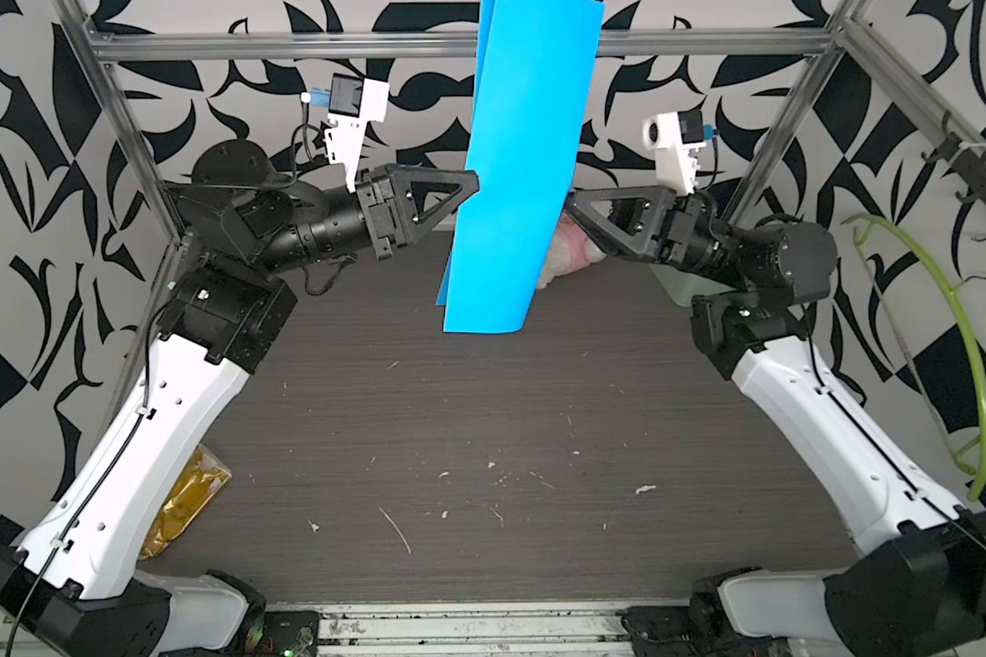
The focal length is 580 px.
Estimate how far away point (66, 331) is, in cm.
91.7
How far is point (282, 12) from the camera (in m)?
0.91
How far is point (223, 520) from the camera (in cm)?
85.5
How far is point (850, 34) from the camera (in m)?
0.89
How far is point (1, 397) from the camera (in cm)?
77.2
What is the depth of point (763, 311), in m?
0.56
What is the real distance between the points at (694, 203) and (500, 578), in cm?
58.0
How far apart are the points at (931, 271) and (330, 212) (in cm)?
74.1
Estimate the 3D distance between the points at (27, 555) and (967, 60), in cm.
109.6
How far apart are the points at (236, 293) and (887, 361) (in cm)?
91.7
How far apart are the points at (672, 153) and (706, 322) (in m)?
0.16
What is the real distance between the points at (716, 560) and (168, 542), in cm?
77.1
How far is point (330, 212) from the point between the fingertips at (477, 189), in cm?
12.9
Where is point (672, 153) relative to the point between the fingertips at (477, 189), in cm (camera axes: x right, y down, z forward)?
18.2, -3.8, 3.0
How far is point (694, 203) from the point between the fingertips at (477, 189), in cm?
18.9
